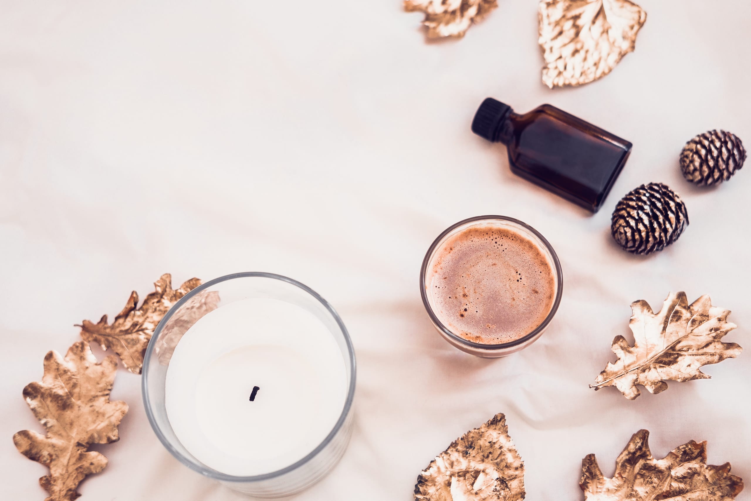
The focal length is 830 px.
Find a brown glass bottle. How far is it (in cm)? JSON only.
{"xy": [556, 150], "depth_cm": 46.7}
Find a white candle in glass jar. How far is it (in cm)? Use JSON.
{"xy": [255, 386], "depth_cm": 41.0}
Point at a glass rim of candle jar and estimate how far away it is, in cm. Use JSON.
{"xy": [209, 469], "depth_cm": 37.7}
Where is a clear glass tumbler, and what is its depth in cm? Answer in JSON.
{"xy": [501, 224], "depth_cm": 45.1}
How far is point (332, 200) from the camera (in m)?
0.482
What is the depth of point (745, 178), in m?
0.469
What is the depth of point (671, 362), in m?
0.438
